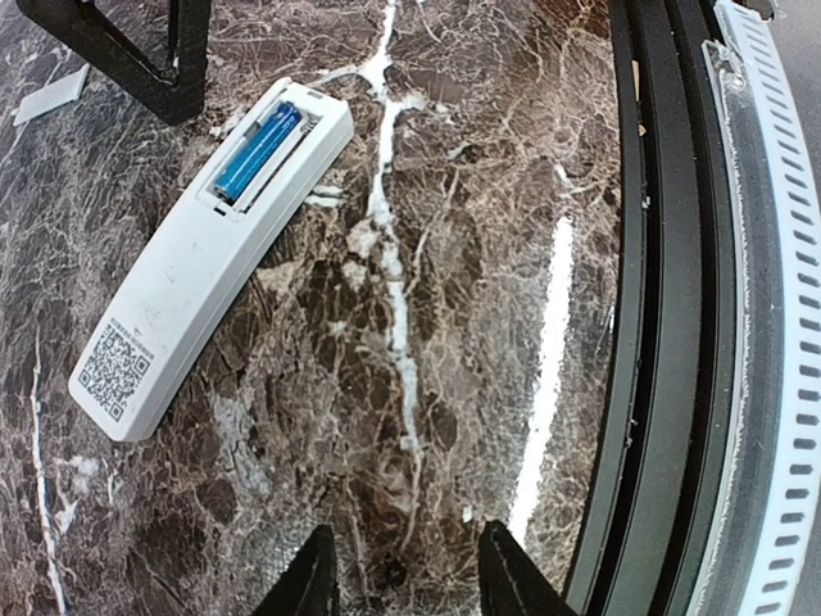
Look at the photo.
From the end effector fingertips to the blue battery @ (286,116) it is 14 cm.
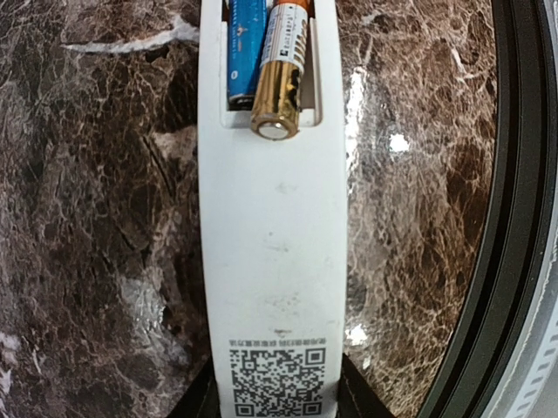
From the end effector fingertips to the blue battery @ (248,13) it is 11 cm.
